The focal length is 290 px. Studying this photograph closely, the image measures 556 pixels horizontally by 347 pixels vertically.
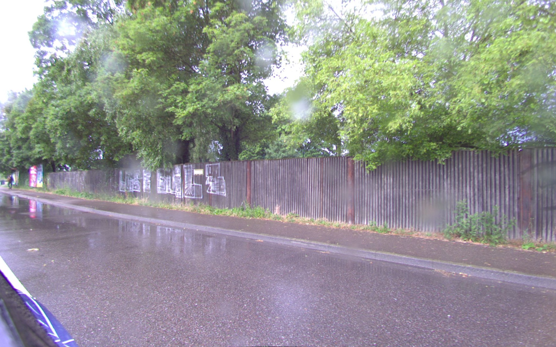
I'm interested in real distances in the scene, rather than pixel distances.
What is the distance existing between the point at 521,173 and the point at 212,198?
9.94 meters

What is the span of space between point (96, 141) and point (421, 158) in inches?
689

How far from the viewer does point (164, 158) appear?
13588 millimetres

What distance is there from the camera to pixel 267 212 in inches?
403

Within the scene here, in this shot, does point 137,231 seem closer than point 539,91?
No

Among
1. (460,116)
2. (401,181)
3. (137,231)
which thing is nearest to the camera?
(460,116)

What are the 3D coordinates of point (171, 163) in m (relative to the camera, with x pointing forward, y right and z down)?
(16.53, -5.83, -0.52)

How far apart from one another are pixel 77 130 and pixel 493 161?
18.1 metres

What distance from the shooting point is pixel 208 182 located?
12211 mm

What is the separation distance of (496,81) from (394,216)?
13.2ft

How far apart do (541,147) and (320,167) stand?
206 inches

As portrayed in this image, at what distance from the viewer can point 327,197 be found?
9.10 metres

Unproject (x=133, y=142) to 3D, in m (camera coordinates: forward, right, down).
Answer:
(15.84, -7.68, -1.58)

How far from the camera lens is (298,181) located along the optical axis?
31.7ft

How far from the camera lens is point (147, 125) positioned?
11239 millimetres

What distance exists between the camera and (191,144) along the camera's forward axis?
16415 millimetres

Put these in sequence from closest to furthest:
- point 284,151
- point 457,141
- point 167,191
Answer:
point 457,141 → point 167,191 → point 284,151

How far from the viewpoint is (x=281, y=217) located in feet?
31.5

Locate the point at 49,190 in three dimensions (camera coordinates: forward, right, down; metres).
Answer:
(27.02, -21.01, 1.60)

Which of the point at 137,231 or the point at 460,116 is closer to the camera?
the point at 460,116

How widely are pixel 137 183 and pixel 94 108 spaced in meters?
5.25

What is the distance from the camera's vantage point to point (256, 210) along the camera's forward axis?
1022 cm

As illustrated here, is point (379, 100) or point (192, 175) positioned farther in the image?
point (192, 175)
